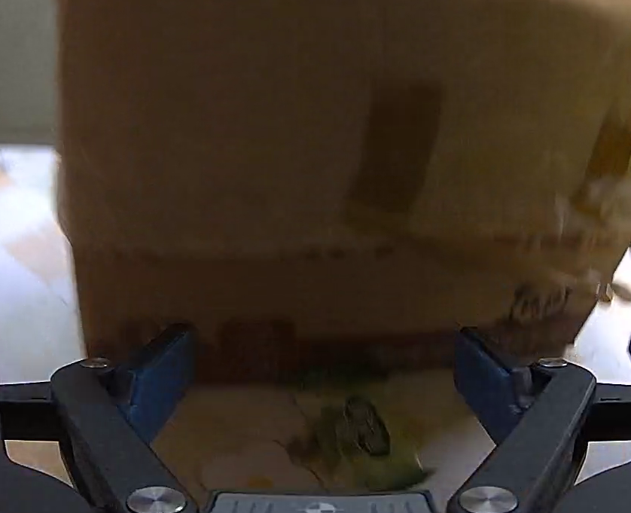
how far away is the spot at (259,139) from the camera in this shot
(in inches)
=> 7.4
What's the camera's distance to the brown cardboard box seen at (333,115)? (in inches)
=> 7.4
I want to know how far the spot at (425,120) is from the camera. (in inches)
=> 7.7
